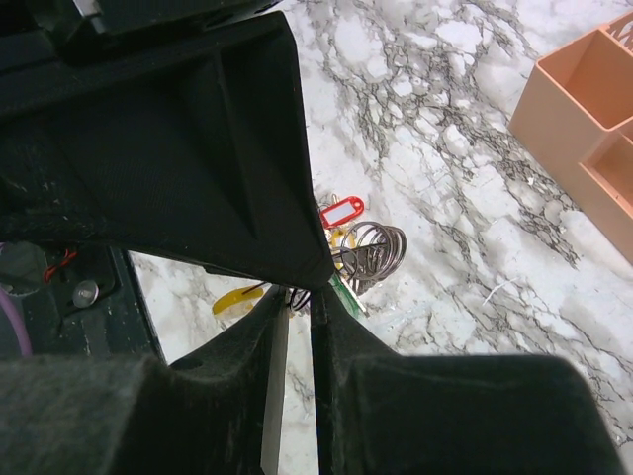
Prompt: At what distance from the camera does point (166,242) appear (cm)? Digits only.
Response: 8.2

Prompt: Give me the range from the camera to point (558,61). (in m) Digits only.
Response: 0.332

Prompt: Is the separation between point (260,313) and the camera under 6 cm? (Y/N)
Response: N

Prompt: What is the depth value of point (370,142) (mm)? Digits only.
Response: 423

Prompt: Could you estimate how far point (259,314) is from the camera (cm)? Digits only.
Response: 10.6

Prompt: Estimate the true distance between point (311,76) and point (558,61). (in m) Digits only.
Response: 0.260

